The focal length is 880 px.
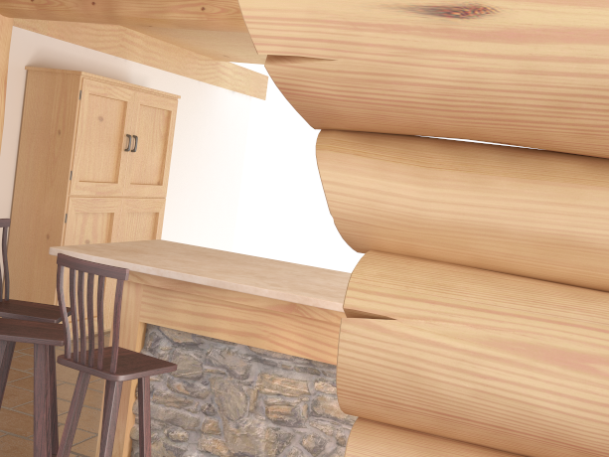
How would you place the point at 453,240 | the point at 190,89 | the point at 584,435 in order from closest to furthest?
the point at 584,435
the point at 453,240
the point at 190,89

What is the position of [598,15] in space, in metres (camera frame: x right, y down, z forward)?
(0.67, -0.49, 2.06)

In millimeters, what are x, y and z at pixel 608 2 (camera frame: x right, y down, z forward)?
(689, -515, 2064)

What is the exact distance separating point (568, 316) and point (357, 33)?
2.84 ft

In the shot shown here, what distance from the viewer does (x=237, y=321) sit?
4.27 metres

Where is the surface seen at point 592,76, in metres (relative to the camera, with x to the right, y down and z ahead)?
(0.66, -0.35, 2.08)

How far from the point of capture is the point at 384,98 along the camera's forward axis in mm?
2285

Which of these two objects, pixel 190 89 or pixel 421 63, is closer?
pixel 421 63

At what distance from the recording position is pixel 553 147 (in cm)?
228

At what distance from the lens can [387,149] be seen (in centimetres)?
242

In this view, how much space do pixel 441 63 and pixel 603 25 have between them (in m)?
0.37

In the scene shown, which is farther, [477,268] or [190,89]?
[190,89]

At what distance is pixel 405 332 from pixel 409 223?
0.99ft

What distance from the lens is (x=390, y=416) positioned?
2.36 m

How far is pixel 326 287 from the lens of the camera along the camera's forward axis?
4387mm

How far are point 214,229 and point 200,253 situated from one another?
6.81 metres

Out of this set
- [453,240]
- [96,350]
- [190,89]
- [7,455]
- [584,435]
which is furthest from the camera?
[190,89]

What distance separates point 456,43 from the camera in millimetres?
2175

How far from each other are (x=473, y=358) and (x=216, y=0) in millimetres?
4448

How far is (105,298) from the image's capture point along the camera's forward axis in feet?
27.4

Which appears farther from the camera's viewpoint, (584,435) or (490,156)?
(490,156)

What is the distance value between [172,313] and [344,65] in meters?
2.40

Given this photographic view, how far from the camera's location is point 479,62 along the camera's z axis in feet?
7.09
